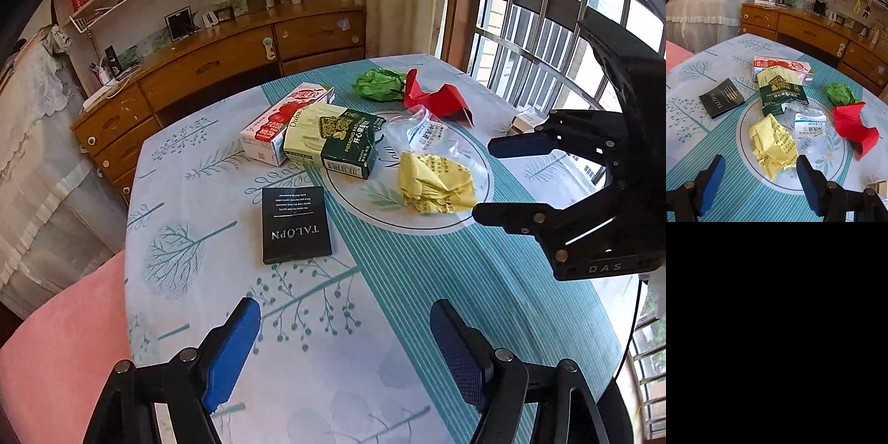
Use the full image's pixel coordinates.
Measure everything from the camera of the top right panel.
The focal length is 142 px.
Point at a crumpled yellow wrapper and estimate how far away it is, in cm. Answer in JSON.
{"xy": [773, 144], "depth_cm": 18.0}
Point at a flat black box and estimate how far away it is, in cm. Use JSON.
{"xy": [722, 98], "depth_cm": 25.7}
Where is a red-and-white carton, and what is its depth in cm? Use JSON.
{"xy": [781, 65], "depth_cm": 29.2}
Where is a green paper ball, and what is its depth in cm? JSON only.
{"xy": [840, 92], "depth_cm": 27.0}
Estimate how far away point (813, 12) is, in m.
0.954
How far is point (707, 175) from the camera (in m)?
0.087
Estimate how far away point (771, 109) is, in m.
0.236
